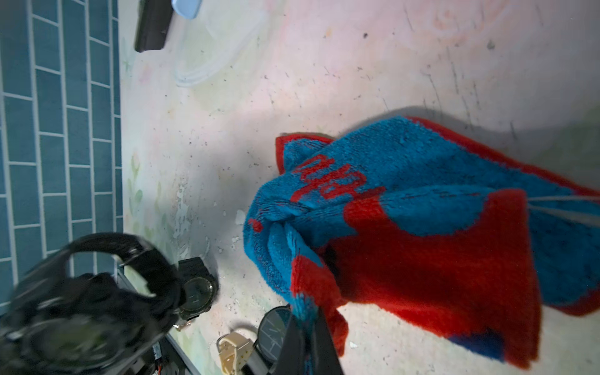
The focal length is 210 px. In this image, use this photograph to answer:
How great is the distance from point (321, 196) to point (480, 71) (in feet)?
0.353

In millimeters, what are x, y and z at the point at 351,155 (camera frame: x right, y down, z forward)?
(31, -23, 133)

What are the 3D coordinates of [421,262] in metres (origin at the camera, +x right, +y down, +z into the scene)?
(0.056, 0.030, 0.099)

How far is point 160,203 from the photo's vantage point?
1.278 ft

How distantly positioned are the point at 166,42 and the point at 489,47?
0.426 metres

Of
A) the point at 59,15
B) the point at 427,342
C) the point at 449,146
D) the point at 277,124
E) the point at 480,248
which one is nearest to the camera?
the point at 480,248

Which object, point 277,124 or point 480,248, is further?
point 277,124

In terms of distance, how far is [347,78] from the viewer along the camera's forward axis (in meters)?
0.159

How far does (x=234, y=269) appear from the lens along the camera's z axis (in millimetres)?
256

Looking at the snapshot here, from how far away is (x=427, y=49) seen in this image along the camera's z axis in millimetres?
128

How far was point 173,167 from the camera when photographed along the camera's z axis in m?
0.348

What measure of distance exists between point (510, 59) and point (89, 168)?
75.9cm

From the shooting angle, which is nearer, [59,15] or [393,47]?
[393,47]

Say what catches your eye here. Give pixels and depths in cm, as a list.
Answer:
- cloth (422, 227): 9.7 cm

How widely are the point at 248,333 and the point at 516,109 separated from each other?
0.292 meters

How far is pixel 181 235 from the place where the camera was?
0.342 meters

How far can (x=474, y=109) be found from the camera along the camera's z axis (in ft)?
0.380

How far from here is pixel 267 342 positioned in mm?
172
